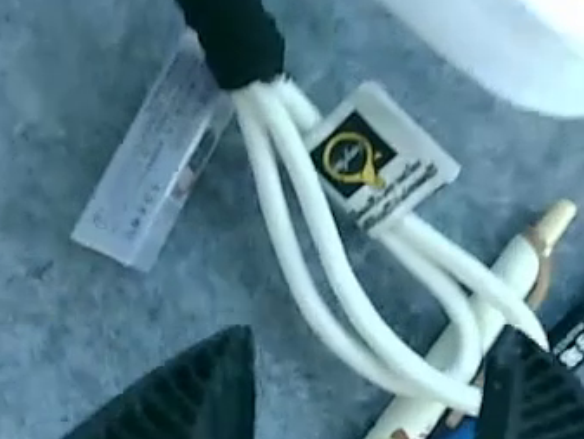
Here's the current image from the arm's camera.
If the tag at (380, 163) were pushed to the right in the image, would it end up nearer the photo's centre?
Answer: no
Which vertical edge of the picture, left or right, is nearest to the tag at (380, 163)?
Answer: right
